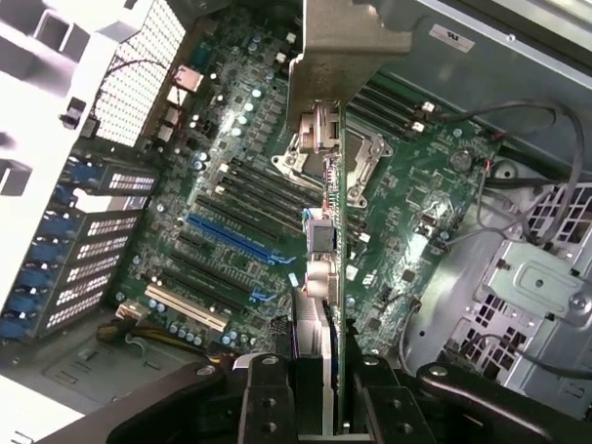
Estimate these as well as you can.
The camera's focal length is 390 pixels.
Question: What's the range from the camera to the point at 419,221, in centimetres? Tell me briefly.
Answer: The camera is separated from the point at 419,221 by 37.9 cm.

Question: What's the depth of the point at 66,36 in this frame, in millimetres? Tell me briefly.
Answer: The distance from the camera to the point at 66,36 is 345 mm.

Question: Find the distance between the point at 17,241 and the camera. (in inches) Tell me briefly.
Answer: From where the picture was taken, the point at 17,241 is about 9.2 in away.

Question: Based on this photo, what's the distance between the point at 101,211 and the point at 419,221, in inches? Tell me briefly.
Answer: The 3D distance between the point at 101,211 and the point at 419,221 comes to 11.2 in.

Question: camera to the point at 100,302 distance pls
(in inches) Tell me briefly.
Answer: The estimated depth of the point at 100,302 from the camera is 14.8 in.

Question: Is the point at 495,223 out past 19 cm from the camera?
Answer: Yes

